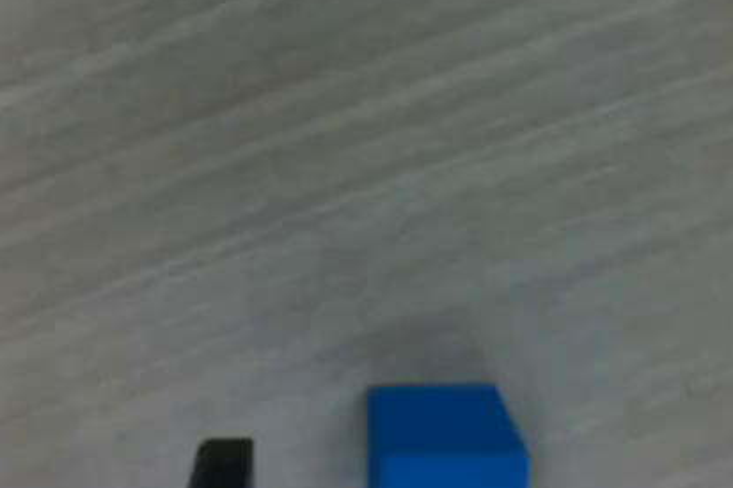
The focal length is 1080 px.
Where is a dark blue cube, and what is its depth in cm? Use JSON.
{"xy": [448, 451], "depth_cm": 18.9}
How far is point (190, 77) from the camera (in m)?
0.198
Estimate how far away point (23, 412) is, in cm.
21.0
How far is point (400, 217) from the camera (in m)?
0.206
